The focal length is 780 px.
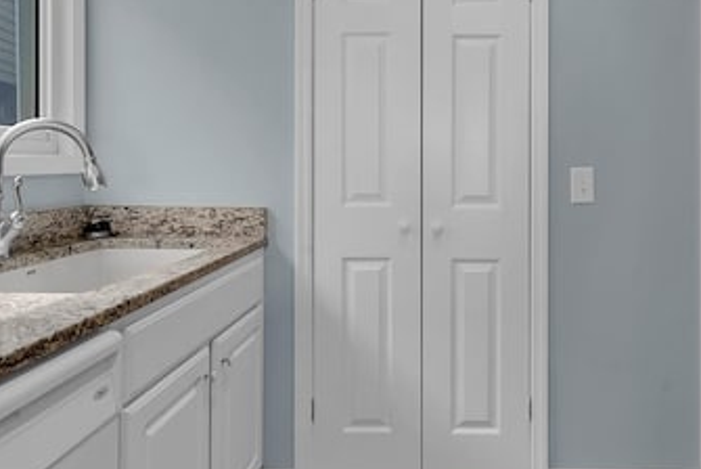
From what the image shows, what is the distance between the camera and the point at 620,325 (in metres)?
2.74

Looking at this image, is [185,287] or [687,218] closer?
[185,287]

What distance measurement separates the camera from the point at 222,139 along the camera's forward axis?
2.88 meters

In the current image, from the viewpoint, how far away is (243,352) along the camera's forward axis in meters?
2.61

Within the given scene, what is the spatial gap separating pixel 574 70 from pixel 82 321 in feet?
6.33

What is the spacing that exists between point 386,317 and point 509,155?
736mm

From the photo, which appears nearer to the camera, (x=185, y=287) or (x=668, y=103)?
(x=185, y=287)

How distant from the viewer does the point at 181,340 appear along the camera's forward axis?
2.00m

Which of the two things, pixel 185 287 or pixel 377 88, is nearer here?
pixel 185 287

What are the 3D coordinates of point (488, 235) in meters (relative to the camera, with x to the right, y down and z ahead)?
(0.50, 0.00, 2.79)

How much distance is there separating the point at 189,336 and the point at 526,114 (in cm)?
140

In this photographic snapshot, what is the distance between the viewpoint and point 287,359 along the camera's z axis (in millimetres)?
2923

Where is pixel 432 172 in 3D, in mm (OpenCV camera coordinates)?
(298, -225, 2796)

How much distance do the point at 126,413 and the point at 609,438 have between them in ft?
5.94

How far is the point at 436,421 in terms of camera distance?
9.42ft

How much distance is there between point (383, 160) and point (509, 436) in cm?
110

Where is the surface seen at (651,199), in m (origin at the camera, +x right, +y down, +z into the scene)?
(1.08, -0.12, 2.69)

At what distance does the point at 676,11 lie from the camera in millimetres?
2614

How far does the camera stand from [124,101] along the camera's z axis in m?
2.91

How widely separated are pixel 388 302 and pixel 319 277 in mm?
266

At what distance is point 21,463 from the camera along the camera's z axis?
1249 mm
